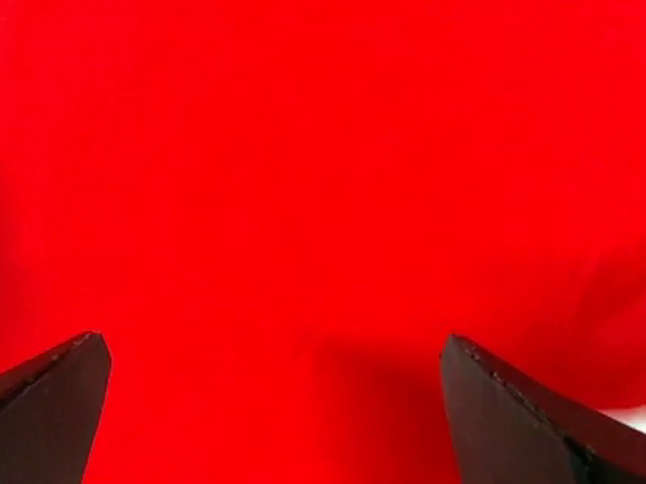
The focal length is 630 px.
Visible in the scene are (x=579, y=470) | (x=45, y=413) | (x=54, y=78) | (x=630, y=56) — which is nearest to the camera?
(x=579, y=470)

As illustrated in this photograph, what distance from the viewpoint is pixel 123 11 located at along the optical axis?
313 mm

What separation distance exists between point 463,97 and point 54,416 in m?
0.202

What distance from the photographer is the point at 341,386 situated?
0.954ft

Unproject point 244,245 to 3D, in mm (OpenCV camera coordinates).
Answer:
(-38, 2, 301)

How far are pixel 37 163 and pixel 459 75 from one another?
0.761 ft

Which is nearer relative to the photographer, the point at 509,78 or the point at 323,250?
the point at 509,78

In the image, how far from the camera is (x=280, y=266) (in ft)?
0.970

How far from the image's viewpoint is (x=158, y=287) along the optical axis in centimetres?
32.1

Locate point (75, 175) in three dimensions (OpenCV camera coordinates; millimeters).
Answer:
(-134, -36, 334)

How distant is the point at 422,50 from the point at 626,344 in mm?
143

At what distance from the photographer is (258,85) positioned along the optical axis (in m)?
0.289

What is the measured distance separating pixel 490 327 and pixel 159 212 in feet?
0.559

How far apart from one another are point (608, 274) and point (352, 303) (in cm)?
10.6

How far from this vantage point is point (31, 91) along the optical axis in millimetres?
340

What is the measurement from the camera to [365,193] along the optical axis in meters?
0.276

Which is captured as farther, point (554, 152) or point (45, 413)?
point (554, 152)

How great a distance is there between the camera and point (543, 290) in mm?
255

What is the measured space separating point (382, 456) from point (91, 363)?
0.186 meters

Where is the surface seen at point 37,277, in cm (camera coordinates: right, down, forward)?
(-16.5, 2.1, 35.2)

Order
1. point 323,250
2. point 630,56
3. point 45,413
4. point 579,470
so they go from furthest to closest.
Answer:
1. point 323,250
2. point 630,56
3. point 45,413
4. point 579,470

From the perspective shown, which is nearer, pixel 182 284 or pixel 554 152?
pixel 554 152

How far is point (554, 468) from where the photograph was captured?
0.085 meters
